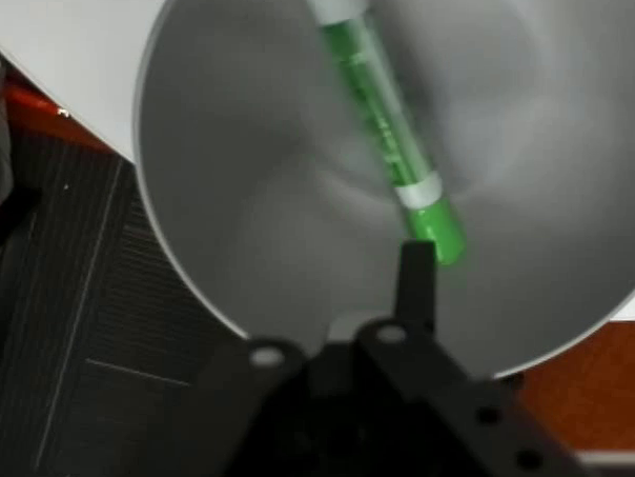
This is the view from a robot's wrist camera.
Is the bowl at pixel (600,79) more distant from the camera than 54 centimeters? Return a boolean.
False
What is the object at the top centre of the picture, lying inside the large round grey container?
It is a green and white marker.
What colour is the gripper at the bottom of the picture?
The gripper is mostly black.
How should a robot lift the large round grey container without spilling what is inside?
It should grip the rim firmly and keep the container level as it lifts.
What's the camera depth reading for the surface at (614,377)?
Around 116.8 centimeters
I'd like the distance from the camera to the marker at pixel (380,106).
Around 25.8 centimeters
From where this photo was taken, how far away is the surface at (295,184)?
Around 28.7 centimeters
